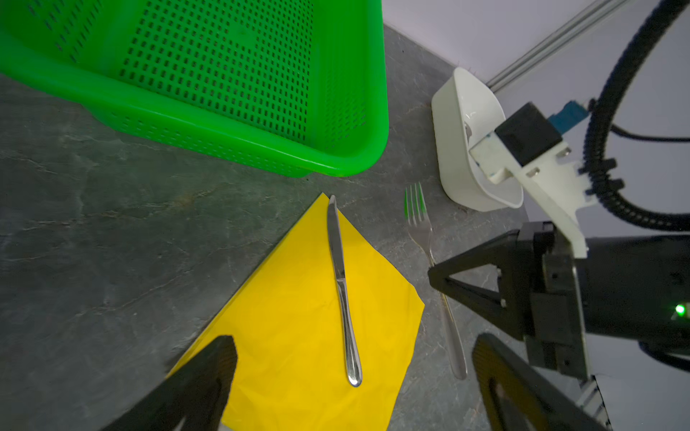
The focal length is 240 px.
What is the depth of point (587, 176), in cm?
15.2
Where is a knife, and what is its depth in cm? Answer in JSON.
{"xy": [353, 367], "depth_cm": 24.5}
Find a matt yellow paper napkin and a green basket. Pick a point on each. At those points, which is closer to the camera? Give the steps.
Matt yellow paper napkin: at (291, 391), depth ~ 21.1 cm
Green basket: at (252, 83), depth ~ 27.0 cm
Compare the depths: 21.1 < 27.0
Closer to the camera: matt yellow paper napkin
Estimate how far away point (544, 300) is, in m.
0.133
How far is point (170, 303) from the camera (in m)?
0.187
